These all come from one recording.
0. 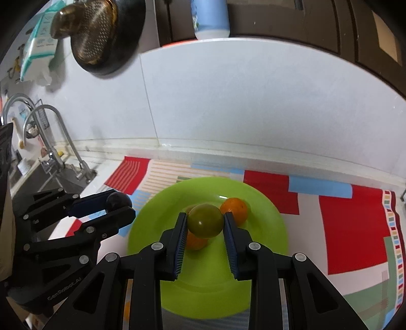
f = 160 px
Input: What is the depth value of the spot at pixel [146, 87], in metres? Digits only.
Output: 0.246
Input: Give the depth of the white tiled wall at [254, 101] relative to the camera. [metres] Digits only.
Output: 0.217
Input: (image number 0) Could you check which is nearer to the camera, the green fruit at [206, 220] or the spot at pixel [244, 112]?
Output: green fruit at [206, 220]
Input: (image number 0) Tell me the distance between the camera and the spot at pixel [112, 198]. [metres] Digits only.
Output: 0.129
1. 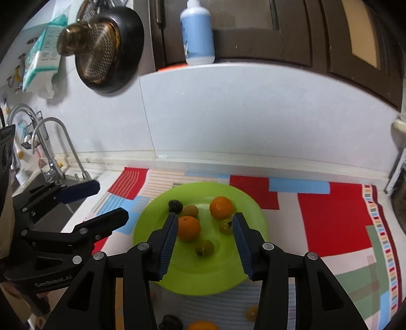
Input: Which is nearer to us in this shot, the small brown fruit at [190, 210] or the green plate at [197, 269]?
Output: green plate
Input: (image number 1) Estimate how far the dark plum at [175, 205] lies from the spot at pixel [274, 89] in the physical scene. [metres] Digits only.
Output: 0.274
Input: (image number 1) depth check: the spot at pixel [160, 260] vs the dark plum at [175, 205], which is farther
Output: dark plum at [175, 205]
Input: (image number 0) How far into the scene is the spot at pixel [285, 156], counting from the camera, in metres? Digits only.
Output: 0.257
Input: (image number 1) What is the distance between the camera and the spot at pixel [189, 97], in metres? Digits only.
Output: 0.275
